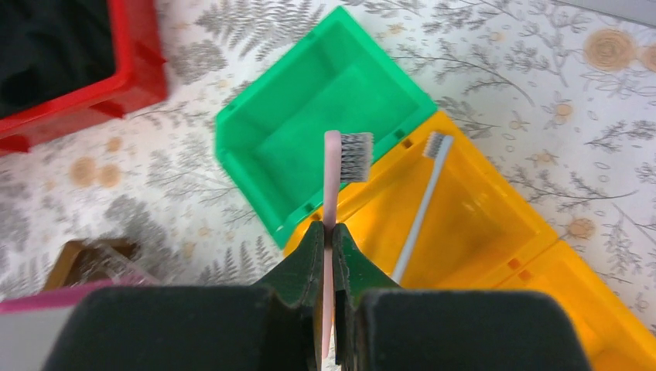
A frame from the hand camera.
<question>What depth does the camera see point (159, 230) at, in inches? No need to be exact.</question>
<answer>approx. 15in</answer>
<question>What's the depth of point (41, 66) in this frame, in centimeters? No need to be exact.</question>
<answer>approx. 35cm</answer>
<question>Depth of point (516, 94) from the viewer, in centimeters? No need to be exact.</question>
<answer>approx. 31cm</answer>
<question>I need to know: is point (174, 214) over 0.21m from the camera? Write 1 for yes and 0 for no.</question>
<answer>1</answer>
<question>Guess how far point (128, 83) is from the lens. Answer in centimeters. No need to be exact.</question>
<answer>approx. 32cm</answer>
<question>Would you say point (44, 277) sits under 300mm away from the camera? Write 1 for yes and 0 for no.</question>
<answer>0</answer>
